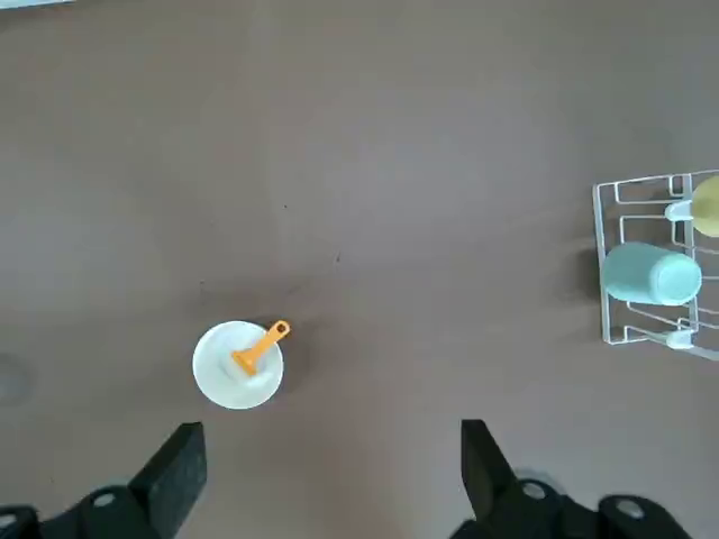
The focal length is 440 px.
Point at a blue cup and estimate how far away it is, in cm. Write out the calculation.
Pixel: (640, 272)
Opposite edges: (647, 304), (655, 246)
Apparent span = sqrt((655 - 647)**2 + (304 - 246)**2) = 59 px
True span ~ 6.9 cm
Depth = focal length * true span / apparent span = 440 * 6.9 / 59 = 51.5 cm
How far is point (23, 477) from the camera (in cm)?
62.3
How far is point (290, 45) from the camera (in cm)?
57.8
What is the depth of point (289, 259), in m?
0.606
